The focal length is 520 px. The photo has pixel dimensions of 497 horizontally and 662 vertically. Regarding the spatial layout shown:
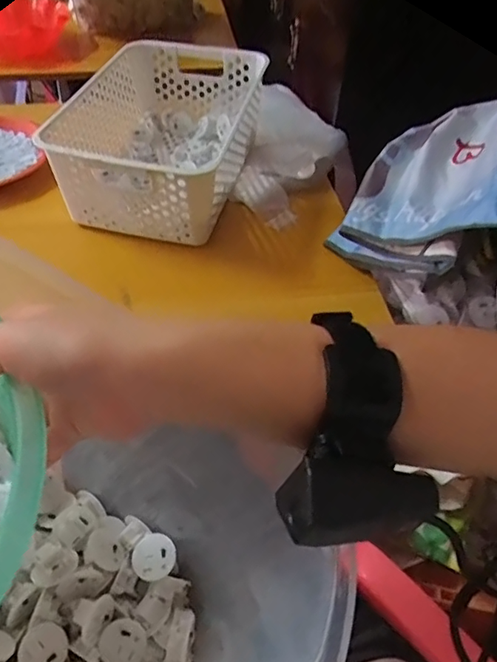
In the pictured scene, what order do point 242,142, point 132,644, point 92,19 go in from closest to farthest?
point 132,644 < point 242,142 < point 92,19

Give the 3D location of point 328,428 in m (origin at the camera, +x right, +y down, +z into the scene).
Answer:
(0.037, 0.044, 0.238)

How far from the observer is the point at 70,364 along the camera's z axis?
0.220 metres

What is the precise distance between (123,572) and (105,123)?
56.0 cm

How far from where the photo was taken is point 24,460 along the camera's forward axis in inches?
9.17

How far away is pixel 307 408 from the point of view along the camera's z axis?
0.768ft

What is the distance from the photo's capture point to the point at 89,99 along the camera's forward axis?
65.9 centimetres

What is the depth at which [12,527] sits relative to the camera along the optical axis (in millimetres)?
220

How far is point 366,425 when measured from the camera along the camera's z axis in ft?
0.782

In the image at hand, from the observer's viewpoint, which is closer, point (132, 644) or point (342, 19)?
point (132, 644)

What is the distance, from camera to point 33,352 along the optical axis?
22.0cm

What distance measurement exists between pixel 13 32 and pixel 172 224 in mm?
804

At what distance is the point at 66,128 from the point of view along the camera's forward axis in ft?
2.018

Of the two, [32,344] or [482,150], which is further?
[482,150]

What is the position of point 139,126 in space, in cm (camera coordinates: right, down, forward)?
(-16.1, -30.2, 76.7)

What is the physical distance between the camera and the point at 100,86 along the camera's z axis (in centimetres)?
67.7

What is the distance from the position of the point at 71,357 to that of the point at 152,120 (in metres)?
0.657

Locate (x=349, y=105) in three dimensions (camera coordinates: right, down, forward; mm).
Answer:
(151, -337, 776)

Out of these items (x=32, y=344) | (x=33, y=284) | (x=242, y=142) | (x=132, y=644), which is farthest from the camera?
(x=242, y=142)

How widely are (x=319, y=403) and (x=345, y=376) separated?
0.060ft

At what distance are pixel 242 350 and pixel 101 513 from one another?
0.861ft

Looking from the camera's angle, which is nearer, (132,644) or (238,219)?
(132,644)

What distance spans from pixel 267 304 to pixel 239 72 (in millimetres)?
356
